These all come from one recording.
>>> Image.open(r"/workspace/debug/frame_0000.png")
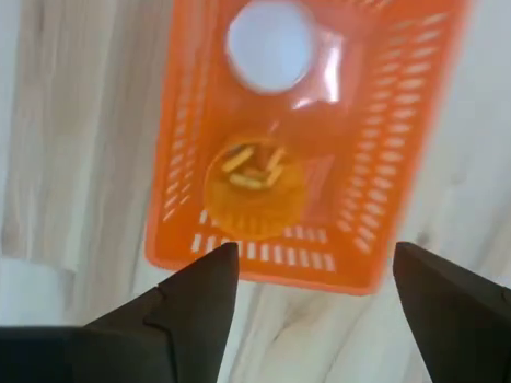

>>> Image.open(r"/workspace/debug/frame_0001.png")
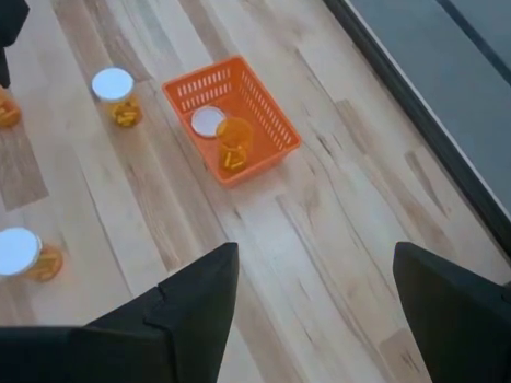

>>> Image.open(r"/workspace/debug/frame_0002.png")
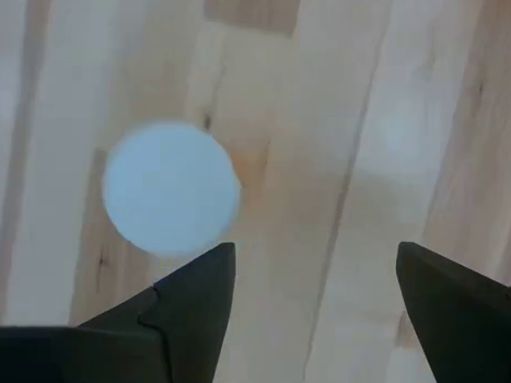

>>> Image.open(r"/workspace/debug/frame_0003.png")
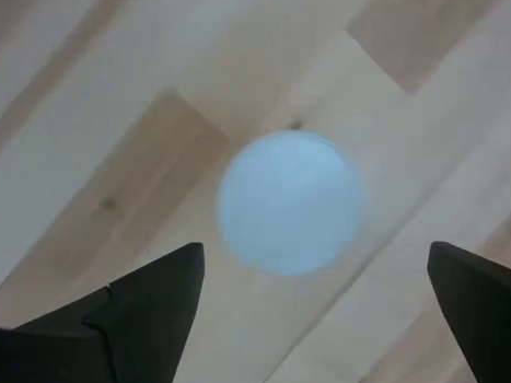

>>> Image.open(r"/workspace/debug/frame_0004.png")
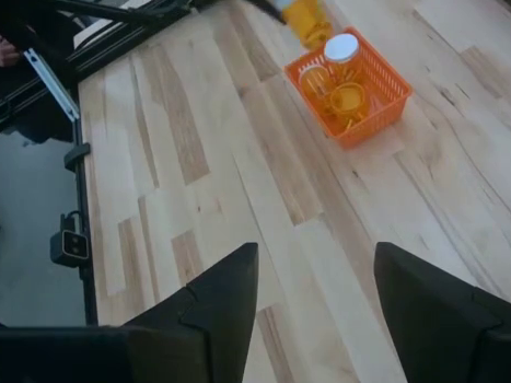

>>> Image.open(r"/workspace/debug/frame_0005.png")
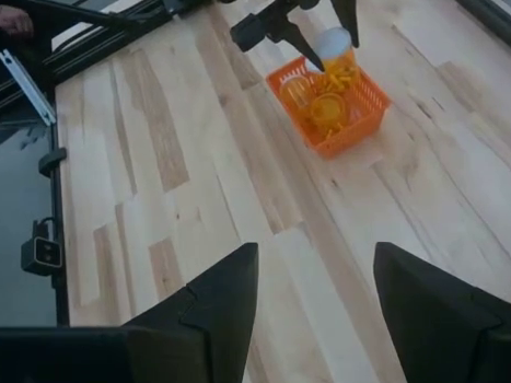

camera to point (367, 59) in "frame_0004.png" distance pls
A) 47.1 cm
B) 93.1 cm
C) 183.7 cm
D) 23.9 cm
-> A) 47.1 cm
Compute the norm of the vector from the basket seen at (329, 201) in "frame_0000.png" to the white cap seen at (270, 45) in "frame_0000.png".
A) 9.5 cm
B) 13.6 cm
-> A) 9.5 cm
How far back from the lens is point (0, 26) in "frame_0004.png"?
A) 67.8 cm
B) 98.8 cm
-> A) 67.8 cm
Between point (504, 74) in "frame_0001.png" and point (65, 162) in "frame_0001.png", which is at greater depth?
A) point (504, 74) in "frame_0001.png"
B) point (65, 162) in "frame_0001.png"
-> A) point (504, 74) in "frame_0001.png"
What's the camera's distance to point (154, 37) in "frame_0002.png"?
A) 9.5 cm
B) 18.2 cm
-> B) 18.2 cm
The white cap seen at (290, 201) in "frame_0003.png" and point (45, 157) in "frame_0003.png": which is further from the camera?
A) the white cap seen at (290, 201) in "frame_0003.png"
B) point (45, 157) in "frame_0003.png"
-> B) point (45, 157) in "frame_0003.png"
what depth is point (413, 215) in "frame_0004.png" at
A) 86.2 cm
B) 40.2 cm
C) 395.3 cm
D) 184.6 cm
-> B) 40.2 cm
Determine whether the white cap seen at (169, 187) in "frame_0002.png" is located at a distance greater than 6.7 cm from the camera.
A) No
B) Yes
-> B) Yes
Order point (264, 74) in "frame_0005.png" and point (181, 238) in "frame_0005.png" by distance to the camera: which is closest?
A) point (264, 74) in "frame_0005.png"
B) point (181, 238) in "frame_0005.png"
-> B) point (181, 238) in "frame_0005.png"
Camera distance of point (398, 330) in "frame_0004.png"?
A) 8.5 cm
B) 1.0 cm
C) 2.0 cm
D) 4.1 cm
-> A) 8.5 cm
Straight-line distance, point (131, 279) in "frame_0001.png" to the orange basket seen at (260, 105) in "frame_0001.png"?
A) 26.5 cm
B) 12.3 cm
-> A) 26.5 cm
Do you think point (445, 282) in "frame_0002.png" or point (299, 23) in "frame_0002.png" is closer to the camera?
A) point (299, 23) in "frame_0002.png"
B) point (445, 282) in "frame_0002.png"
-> B) point (445, 282) in "frame_0002.png"
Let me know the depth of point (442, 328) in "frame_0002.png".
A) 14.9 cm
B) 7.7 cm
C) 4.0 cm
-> B) 7.7 cm
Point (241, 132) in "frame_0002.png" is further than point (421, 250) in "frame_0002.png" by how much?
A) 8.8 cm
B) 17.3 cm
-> A) 8.8 cm
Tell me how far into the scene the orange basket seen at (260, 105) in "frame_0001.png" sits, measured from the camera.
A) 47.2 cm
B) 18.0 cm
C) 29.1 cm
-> A) 47.2 cm
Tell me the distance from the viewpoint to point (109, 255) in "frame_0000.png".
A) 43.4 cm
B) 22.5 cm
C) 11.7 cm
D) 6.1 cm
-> B) 22.5 cm
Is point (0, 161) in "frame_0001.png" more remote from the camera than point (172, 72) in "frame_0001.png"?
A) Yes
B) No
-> B) No
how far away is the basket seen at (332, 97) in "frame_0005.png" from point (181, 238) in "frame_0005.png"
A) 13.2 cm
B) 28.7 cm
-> B) 28.7 cm
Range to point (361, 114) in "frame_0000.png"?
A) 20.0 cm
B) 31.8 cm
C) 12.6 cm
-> A) 20.0 cm
